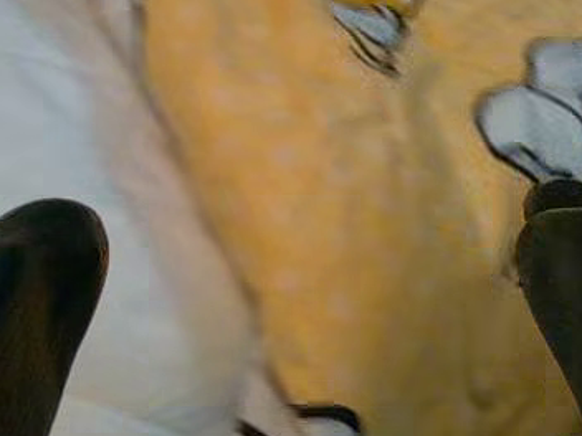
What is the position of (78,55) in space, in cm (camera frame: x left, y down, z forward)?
(13.4, -10.3, 41.6)

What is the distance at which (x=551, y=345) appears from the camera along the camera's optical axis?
9.8cm

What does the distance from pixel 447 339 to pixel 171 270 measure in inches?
5.57

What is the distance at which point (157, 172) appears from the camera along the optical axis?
358 millimetres

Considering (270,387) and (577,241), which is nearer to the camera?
(577,241)

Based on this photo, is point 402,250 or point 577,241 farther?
point 402,250

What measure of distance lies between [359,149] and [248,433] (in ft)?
0.466

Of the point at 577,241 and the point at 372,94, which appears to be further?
the point at 372,94

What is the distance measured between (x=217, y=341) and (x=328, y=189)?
8.5 centimetres

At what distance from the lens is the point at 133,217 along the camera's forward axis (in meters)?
0.334

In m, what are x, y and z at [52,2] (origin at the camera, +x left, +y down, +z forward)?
(0.166, -0.150, 0.453)

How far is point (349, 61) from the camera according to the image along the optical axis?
369 mm

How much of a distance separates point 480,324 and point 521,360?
2.59 inches

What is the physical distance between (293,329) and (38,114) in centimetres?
19.4

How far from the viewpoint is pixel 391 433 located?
31.3 centimetres

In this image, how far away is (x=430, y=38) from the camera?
484 mm

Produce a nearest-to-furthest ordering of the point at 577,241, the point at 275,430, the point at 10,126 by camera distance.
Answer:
the point at 577,241 < the point at 275,430 < the point at 10,126

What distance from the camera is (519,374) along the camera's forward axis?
0.425m

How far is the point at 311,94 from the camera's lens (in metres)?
0.347

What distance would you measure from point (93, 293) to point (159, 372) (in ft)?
0.674

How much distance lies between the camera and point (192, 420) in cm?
29.7

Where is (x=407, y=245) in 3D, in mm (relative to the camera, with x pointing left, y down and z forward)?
(-55, 12, 322)

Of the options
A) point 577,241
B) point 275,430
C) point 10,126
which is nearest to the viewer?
point 577,241
